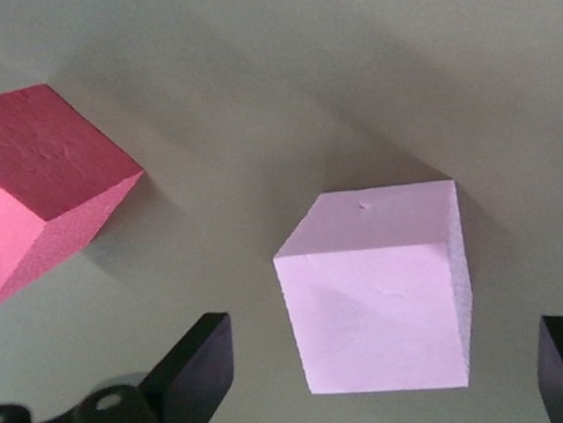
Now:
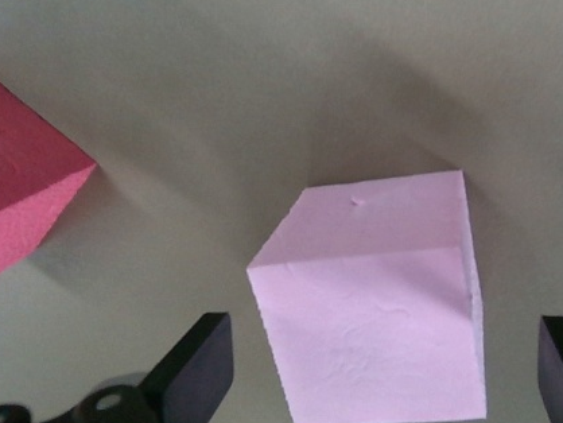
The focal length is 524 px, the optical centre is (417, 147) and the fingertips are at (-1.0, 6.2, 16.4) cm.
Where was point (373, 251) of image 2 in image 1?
[376, 245]
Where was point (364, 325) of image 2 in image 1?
[368, 306]
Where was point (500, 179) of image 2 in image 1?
[487, 188]
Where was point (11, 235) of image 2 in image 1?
[75, 229]
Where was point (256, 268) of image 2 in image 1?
[281, 258]
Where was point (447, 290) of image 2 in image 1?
[436, 278]
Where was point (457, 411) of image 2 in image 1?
[444, 380]
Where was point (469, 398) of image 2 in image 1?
[453, 369]
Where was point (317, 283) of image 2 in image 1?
[330, 271]
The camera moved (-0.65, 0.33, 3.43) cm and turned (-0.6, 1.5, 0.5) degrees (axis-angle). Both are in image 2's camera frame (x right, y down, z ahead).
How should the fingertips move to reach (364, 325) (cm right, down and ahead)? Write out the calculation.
Same point in image 1: (368, 306)
Lens distortion: small
With the camera's turn undone = (368, 306) rotated by (0.6, -1.5, -0.5) degrees = (356, 301)
Parallax in y = 301 − 325 = -24 px
Pixels from centre = 301 − 147 = 154 px
Depth = (focal length × move down − pixels from centre × move ahead) / parallax = (524 × 0.33 − 154 × 3.43) / (-24) = (172.92 − 528.22) / (-24) = -355.3 / (-24) = 14.8 cm
Right of the camera = (x − centre x) × depth / focal length = (364 − 417) × 14.8 / 524 = -1.5 cm
Down from the camera = (y − centre y) × depth / focal length = (325 − 147) × 14.8 / 524 = 5.0 cm
Offset = (right, down, depth) − fingertips = (-1.5, 5.0, 14.8) − (-1.0, 6.2, 16.4) = (-0.5, -1.2, -1.6) cm
Between the fingers? maybe
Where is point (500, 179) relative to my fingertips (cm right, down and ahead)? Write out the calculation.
Same point in image 1: (487, 188)
Lens distortion: small
With the camera's turn undone = (487, 188) rotated by (0.6, -1.5, -0.5) degrees = (473, 182)
Parallax in x = 473 − 500 = -27 px
Pixels from centre = 473 − 417 = 56 px
Depth = (focal length × move right − pixels from centre × move ahead) / parallax = (524 × (-0.65) − 56 × 3.43) / (-27) = (-340.6 − 192.08) / (-27) = -532.68 / (-27) = 19.7 cm
Right of the camera = (x − centre x) × depth / focal length = (500 − 417) × 19.7 / 524 = 3.1 cm
Down from the camera = (y − centre y) × depth / focal length = (179 − 147) × 19.7 / 524 = 1.2 cm
Offset = (right, down, depth) − fingertips = (3.1, 1.2, 19.7) − (-1.0, 6.2, 16.4) = (4.1, -5.0, 3.3) cm
Between the fingers? no
